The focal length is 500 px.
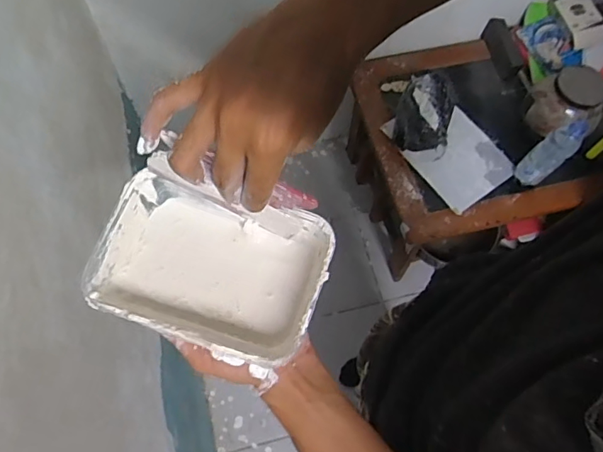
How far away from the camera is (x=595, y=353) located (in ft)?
0.848

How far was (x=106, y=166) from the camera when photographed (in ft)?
2.973

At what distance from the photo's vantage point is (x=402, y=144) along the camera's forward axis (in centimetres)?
125.5

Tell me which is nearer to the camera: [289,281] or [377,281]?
[289,281]

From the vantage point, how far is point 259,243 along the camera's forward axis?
42.8 centimetres

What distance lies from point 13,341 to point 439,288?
0.418 meters

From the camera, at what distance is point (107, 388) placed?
25.45 inches

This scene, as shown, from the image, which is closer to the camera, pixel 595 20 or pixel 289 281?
pixel 289 281

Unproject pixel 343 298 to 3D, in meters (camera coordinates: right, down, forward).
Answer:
(0.128, 0.217, 1.517)

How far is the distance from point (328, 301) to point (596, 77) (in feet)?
2.916

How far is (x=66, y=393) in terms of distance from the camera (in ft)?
1.692

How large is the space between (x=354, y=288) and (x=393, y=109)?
1.773 ft

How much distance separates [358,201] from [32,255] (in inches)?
47.20

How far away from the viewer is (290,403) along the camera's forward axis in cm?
40.9

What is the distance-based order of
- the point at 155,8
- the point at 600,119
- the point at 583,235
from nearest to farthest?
the point at 583,235
the point at 155,8
the point at 600,119

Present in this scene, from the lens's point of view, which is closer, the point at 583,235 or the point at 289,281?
the point at 583,235

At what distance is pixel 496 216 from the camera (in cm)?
120.1

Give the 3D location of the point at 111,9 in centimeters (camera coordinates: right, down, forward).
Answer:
(-37.7, -43.1, 100.2)

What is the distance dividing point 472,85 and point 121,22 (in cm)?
84.1

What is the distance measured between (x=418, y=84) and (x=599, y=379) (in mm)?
1090

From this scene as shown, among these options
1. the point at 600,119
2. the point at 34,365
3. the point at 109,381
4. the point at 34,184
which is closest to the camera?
the point at 34,365

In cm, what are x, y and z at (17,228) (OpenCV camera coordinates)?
(-27.9, 0.2, 49.7)

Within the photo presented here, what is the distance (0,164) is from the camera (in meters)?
0.489
